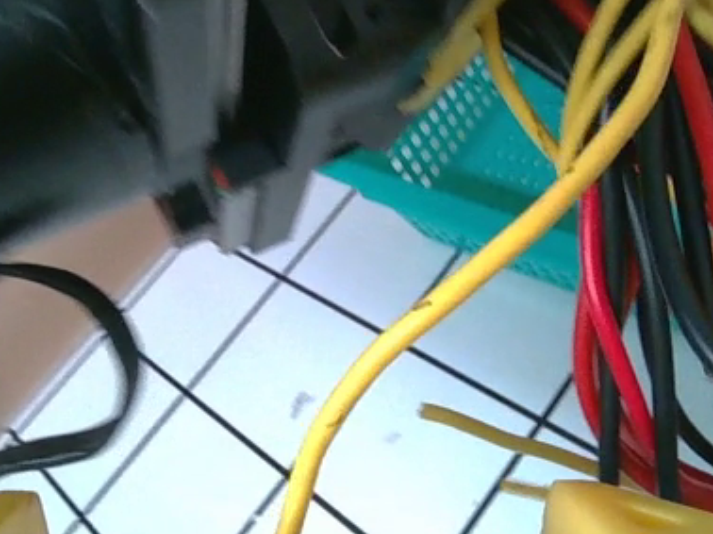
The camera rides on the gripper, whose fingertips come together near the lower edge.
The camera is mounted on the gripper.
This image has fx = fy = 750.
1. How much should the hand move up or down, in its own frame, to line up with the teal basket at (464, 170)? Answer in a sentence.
The gripper should go 4 in down.
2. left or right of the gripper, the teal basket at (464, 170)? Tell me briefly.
Right, no doubt.
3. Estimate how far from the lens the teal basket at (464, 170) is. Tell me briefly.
Around 19 in.
